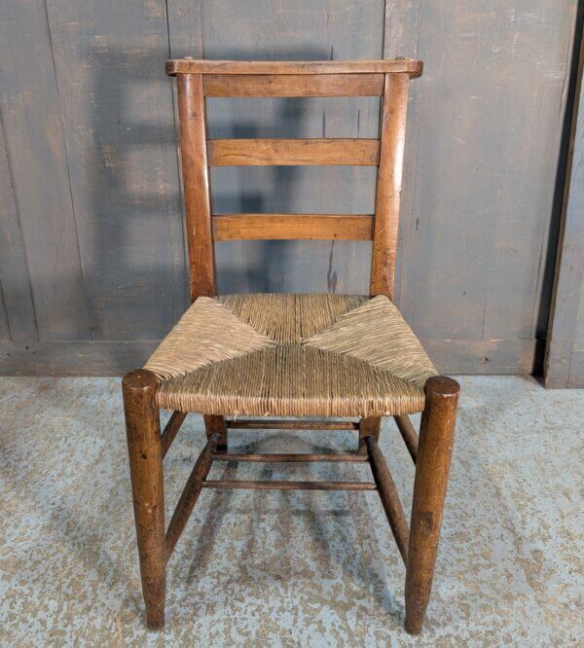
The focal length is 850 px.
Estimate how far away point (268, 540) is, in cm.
149.5
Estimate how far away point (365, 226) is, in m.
1.543
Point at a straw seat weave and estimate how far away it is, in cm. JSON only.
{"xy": [291, 358], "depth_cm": 132.7}
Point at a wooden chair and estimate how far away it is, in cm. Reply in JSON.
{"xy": [290, 328], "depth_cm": 144.6}
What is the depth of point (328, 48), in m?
1.801
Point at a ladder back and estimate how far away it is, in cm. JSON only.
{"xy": [291, 154], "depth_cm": 150.9}
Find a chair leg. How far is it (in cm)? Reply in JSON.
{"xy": [428, 494], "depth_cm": 121.6}
